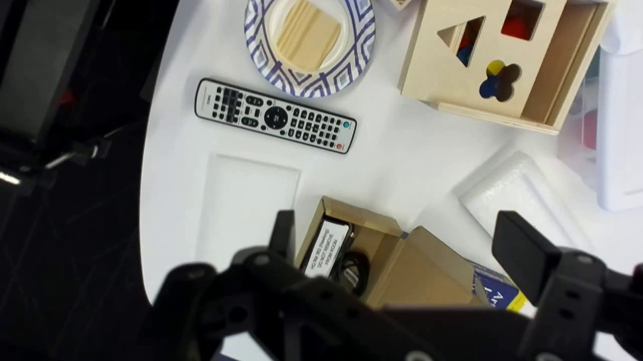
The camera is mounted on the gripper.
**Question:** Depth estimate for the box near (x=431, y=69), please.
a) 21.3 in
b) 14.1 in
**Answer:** b

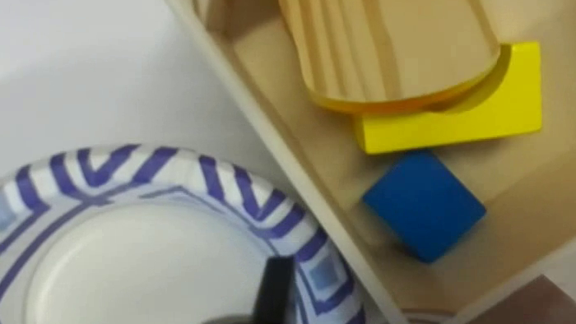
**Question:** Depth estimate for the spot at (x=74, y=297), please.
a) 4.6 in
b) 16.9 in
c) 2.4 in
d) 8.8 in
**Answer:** d

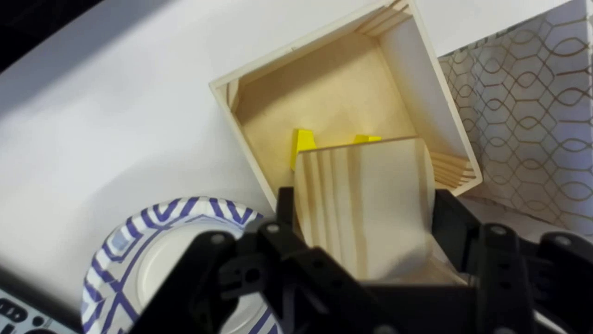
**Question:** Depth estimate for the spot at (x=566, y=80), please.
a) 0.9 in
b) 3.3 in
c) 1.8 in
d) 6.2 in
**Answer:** d

